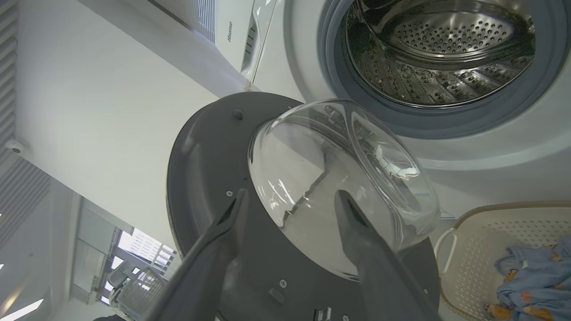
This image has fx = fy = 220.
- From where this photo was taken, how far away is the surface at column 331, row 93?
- 0.472 metres.
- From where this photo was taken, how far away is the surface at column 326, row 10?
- 0.329 metres.
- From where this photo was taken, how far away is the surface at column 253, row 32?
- 0.440 metres.
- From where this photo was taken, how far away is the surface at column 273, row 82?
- 0.550 metres.
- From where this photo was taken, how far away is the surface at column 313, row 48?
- 0.401 metres.
